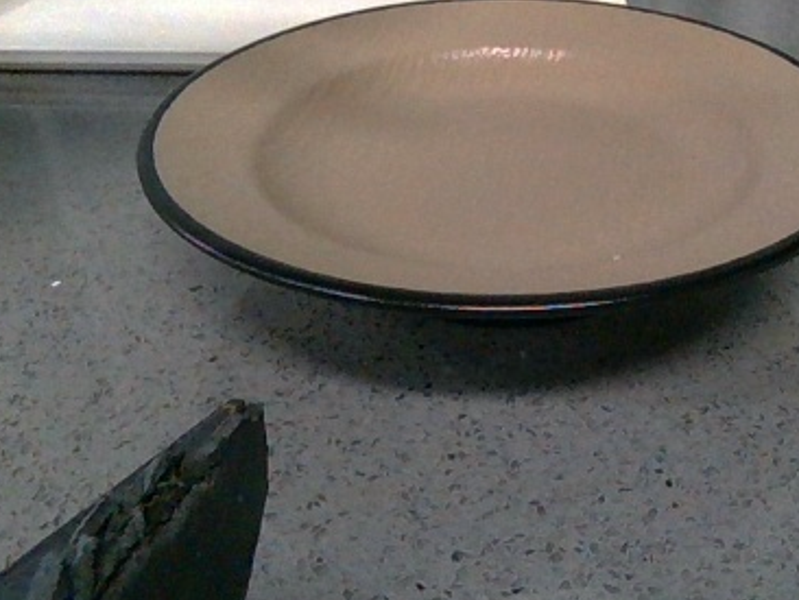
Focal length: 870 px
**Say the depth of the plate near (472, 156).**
about 32.0 cm

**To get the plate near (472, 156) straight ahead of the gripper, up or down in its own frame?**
down

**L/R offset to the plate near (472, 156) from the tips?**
left: 2.9 cm

